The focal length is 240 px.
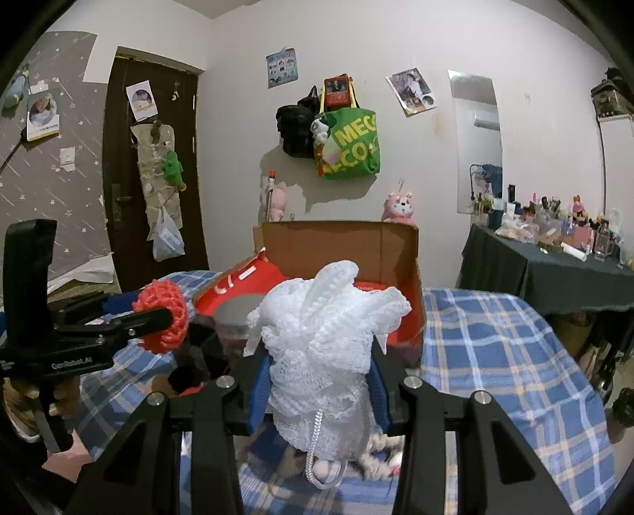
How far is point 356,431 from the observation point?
0.10 metres

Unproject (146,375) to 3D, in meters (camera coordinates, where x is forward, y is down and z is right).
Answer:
(0.268, 0.146, -0.250)

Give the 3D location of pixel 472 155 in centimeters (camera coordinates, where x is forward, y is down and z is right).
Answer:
(102.9, -66.8, 86.3)

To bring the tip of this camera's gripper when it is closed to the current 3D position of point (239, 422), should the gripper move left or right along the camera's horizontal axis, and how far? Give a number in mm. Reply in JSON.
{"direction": "left", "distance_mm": 25}

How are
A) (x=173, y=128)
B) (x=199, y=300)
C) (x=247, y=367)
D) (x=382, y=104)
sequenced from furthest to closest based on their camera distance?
(x=173, y=128)
(x=382, y=104)
(x=199, y=300)
(x=247, y=367)

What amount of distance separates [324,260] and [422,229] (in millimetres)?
956

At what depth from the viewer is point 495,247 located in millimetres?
837

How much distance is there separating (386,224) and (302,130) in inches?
36.03

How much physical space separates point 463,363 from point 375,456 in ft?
0.60

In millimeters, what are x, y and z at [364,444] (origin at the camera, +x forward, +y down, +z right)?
(99, 85, 24)

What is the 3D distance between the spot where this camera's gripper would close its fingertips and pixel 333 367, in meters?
0.04

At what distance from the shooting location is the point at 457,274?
4.268 feet

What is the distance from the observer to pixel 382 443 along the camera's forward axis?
15.8 cm

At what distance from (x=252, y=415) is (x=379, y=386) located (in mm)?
44

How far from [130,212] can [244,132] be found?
88.9cm

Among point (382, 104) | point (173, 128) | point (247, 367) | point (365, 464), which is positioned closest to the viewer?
point (247, 367)

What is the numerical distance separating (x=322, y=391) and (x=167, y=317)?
0.460 feet

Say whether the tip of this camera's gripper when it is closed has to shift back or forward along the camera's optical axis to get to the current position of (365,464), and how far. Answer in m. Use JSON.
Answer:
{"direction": "forward", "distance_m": 0.026}

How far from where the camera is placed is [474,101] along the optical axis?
89.6 centimetres

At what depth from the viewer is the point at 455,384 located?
0.805 ft

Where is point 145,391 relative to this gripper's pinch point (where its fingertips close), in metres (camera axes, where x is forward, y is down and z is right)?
(0.110, 0.121, -0.235)

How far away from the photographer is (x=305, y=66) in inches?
42.92

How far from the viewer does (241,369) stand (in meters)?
0.09

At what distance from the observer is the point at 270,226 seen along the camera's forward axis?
562 mm

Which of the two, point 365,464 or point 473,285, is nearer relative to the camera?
point 365,464

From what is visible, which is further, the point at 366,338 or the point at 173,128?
the point at 173,128

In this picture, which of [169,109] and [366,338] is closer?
[366,338]
